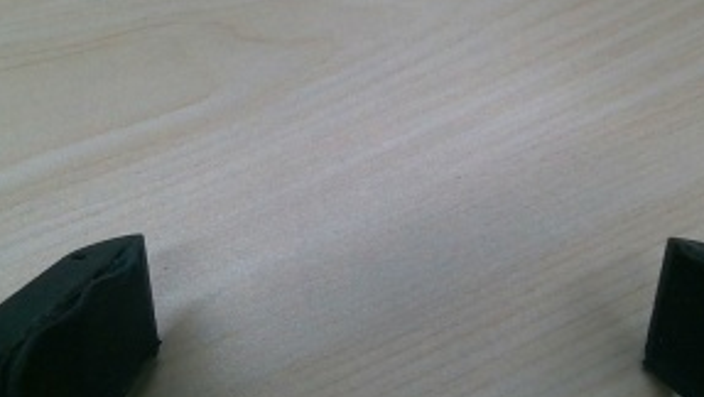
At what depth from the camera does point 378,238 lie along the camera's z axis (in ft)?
0.357

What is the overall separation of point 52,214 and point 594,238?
11.3 cm

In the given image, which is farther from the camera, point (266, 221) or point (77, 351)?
point (266, 221)

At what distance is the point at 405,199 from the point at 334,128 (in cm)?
2.4

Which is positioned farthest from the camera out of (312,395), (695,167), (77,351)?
(695,167)

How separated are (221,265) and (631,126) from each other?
0.096 meters

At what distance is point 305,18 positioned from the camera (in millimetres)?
140

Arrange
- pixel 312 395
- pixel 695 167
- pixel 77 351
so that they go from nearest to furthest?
pixel 77 351 < pixel 312 395 < pixel 695 167

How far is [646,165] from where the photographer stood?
11.7 centimetres

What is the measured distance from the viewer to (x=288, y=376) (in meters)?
0.095

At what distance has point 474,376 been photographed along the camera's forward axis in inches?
3.73

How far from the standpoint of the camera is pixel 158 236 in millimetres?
110

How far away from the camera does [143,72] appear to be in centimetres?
13.1

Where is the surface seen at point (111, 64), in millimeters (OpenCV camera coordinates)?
(-59, -33, 133)

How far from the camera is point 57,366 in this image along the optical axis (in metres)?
0.063

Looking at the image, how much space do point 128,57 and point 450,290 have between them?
96 millimetres

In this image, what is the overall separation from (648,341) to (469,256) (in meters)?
0.036

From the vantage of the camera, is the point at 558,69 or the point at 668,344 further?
the point at 558,69

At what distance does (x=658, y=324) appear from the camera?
86mm

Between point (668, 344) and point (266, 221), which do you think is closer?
point (668, 344)

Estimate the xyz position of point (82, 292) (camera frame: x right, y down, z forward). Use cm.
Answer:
(-3.6, 1.3, 6.9)

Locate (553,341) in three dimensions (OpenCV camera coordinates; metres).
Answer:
(0.038, 0.027, 0.098)
